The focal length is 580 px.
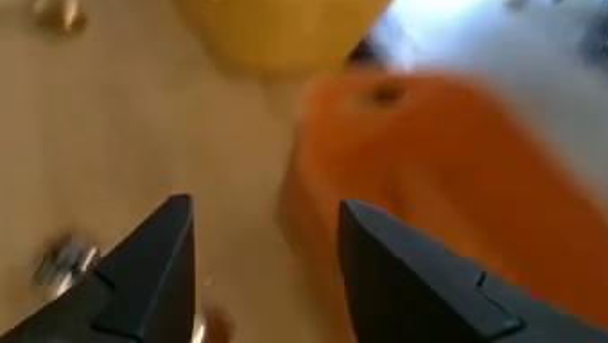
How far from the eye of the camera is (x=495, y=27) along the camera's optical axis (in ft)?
9.251

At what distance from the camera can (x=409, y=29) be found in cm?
251.9

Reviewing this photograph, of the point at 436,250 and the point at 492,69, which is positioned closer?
the point at 436,250

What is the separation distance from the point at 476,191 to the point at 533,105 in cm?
221.4

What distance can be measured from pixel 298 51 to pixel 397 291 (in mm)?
355

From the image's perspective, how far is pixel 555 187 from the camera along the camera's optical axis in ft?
1.108

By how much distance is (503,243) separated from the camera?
365 millimetres

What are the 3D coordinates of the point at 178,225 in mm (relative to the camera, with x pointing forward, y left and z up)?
(87, 19, -8)

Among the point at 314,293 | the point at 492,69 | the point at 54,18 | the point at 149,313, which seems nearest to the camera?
the point at 149,313

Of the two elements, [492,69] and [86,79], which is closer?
[86,79]

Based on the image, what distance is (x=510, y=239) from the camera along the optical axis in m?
0.361

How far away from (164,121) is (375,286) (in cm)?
29.3

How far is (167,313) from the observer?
72 millimetres

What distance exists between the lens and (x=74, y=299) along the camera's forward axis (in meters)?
0.064

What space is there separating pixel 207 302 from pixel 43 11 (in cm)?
24.5

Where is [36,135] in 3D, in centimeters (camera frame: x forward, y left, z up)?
(31.4, 15.2, 2.0)

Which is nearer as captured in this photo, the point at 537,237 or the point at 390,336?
the point at 390,336

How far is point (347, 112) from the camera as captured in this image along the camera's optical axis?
35.4 cm

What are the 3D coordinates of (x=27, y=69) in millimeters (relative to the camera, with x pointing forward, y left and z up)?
(344, 175, 64)

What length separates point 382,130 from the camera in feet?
1.245

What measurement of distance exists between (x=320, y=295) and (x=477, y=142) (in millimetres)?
140

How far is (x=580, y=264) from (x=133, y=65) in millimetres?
293

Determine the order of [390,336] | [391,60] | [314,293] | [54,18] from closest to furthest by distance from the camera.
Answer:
[390,336] < [314,293] < [54,18] < [391,60]
